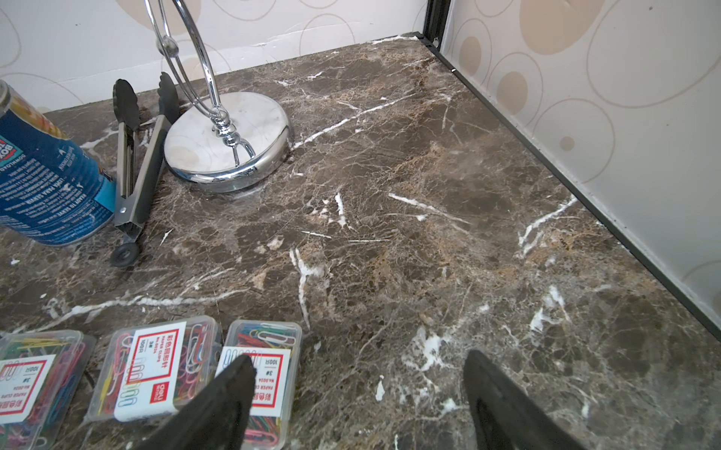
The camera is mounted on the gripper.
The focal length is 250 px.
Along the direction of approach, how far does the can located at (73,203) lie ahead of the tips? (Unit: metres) approximately 0.146 metres
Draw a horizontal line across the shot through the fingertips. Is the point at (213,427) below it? yes
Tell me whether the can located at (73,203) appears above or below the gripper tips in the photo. above
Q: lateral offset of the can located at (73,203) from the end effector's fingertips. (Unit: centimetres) 26.0 centimetres to the left
